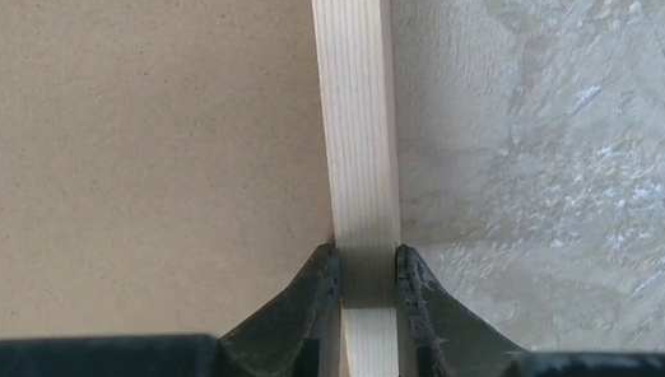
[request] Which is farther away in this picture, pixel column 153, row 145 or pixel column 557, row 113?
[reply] pixel column 153, row 145
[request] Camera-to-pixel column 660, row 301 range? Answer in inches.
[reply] ~6.0 in
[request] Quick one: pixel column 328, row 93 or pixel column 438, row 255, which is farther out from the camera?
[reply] pixel column 438, row 255
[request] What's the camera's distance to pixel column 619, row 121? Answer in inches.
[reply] ~5.3 in
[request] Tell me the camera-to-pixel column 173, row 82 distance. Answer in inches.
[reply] ~5.9 in
